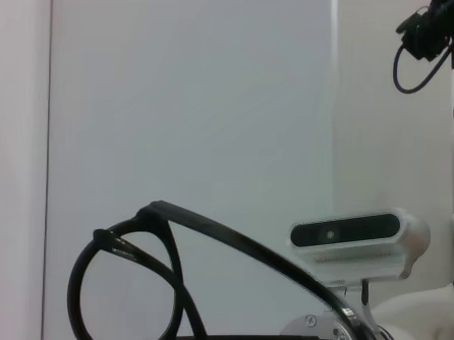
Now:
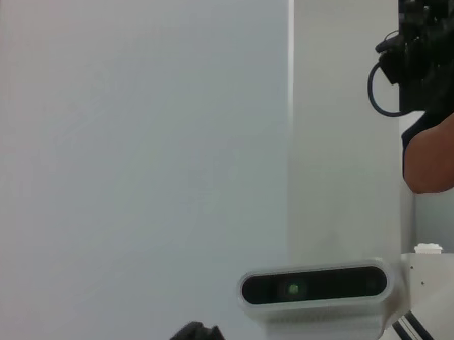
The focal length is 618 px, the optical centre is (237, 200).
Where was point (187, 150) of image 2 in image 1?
[235, 109]
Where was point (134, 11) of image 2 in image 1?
out of view
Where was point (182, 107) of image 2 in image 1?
[230, 67]
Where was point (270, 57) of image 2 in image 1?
[315, 15]
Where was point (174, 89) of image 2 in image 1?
[222, 49]
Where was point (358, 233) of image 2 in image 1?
[409, 192]
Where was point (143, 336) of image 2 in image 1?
[195, 285]
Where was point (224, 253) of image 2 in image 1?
[271, 208]
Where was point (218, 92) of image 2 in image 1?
[264, 51]
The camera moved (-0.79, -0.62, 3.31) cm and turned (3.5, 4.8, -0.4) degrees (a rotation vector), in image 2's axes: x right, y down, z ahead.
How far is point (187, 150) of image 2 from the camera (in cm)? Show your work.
In image 1: (235, 109)
Lens distortion: small
Corrected for the turn = (235, 109) rotated by (-3.5, -4.8, 0.4) degrees = (184, 147)
Shift in x = 184 - 187 = -3 px, too small to triangulate
Estimated depth: about 81.4 cm
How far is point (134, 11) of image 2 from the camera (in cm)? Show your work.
In image 1: out of view, so can't triangulate
Estimated depth: about 86.1 cm
